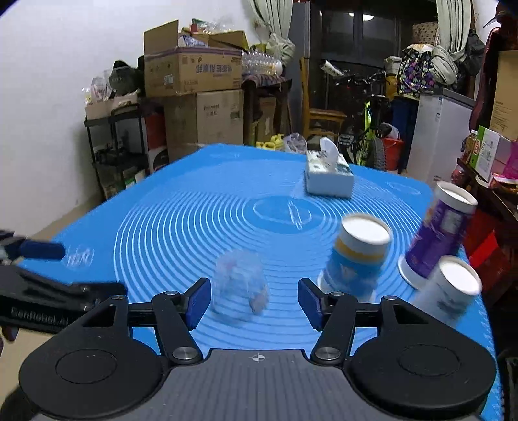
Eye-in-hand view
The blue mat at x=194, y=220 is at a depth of 15.0 inches.
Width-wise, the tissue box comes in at 3.5 inches.
